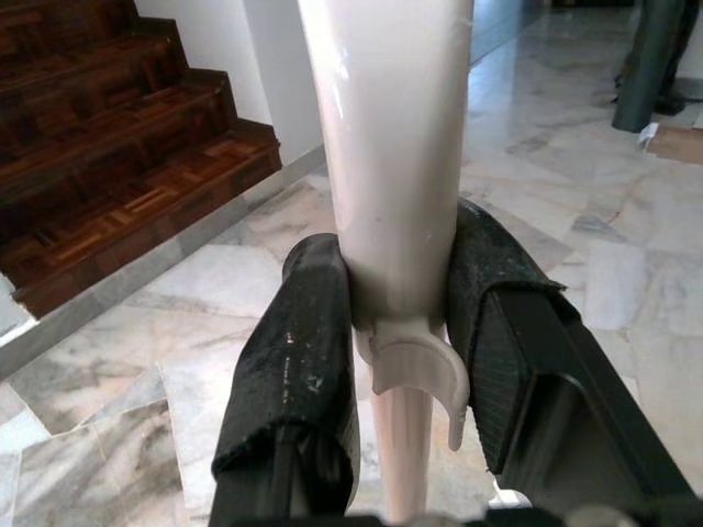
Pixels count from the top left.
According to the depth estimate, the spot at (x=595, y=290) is 107.6 cm from the camera.
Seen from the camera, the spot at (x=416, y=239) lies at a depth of 7.2 cm.
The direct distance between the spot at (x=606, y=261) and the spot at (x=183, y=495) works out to 111.3 cm.
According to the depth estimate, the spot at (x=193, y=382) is 100.7 cm from the camera.
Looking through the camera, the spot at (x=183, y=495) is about 81.8 cm away.
